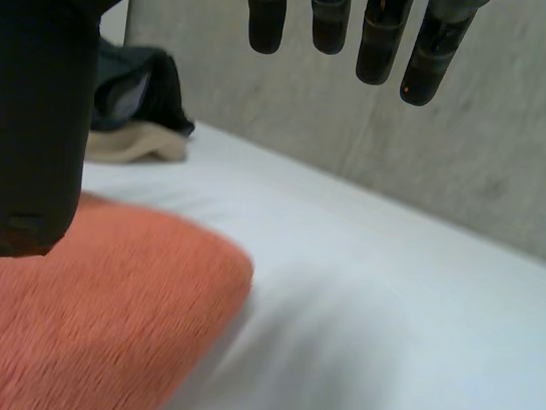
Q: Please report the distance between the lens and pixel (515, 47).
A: 52.1 cm
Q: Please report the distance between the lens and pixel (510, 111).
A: 53.9 cm
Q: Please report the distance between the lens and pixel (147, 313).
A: 19.3 cm
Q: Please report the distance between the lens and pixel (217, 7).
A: 72.8 cm
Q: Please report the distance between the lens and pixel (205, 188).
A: 46.1 cm
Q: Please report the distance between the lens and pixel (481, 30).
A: 53.5 cm
